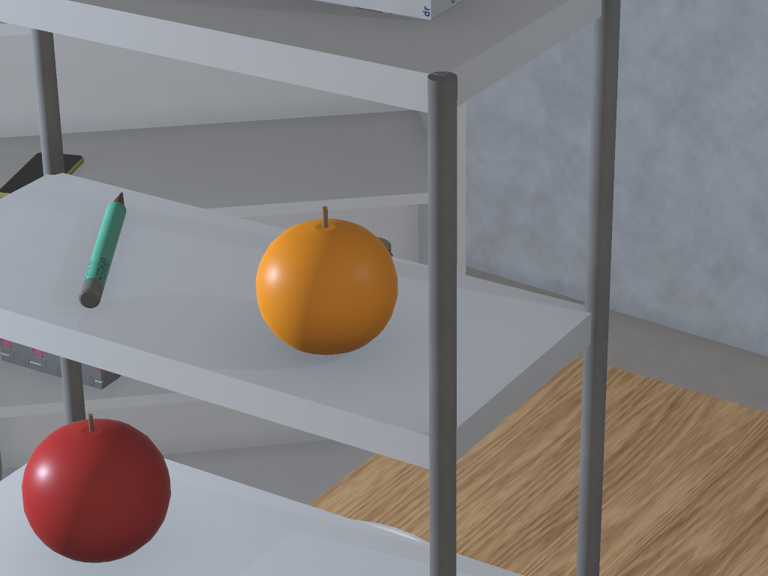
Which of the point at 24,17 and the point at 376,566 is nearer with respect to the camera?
the point at 24,17

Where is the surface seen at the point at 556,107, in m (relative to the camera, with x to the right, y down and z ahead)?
(0.308, -0.321, 3.819)

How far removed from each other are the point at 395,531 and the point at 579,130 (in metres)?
2.414

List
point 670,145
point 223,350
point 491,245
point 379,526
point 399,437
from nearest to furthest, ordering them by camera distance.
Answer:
point 399,437
point 223,350
point 379,526
point 670,145
point 491,245

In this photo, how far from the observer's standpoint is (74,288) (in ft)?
3.614

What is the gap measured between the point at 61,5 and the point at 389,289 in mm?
201

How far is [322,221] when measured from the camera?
1.012 meters

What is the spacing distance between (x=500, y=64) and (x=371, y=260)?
0.424 ft

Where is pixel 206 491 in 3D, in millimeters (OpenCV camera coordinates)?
(-103, 119, 1250)

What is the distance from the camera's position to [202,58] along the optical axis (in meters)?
0.947

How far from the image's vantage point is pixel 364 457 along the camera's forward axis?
11.217 ft

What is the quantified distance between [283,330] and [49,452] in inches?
8.25

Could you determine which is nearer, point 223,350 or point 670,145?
point 223,350

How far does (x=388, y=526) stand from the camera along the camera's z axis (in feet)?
4.800

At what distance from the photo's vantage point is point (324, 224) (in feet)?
3.322

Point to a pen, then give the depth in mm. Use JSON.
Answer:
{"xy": [103, 253], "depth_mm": 1113}

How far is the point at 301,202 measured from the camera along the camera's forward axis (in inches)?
115.64

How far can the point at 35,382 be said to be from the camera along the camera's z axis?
3.071 meters
